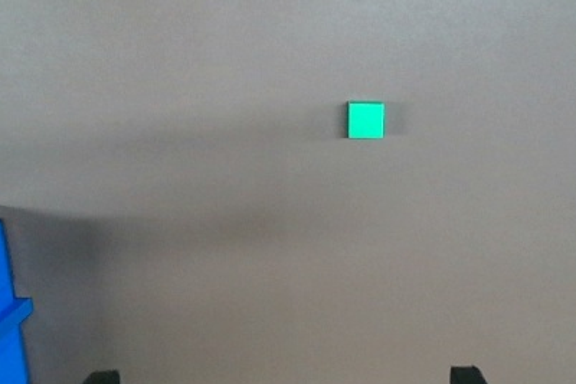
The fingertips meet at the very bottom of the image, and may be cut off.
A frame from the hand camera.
Distance from the jaw tips to the green cube along the approach axis?
about 406 millimetres

From the wrist cam's point of view, where is the green cube relative to the gripper's aim, horizontally and vertically?
right: 56 millimetres and up: 67 millimetres

